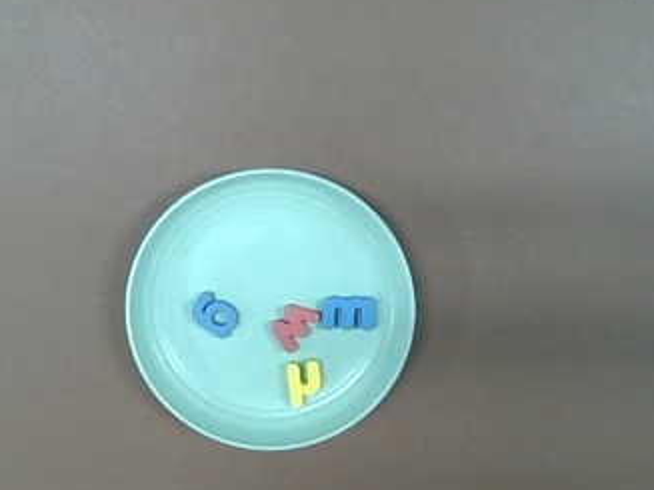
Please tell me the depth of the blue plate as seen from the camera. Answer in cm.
It's 54.7 centimeters away.

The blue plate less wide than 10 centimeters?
no

